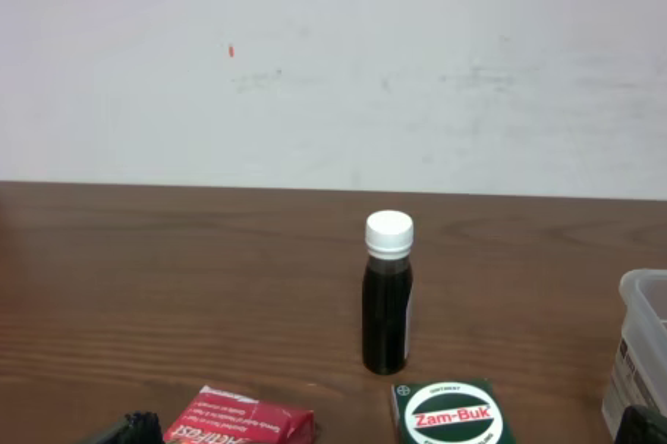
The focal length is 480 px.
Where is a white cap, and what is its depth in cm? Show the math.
Pixel: (390, 226)
Edges: (365, 235), (412, 235)
Apparent size = 412 − 365 = 47 px
Actual size ≈ 2.9 cm
Depth = focal length × actual size ÷ apparent size = 480 × 2.9 ÷ 47 = 29.6 cm
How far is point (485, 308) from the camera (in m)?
0.412
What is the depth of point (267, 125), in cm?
58.6
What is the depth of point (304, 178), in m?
0.619
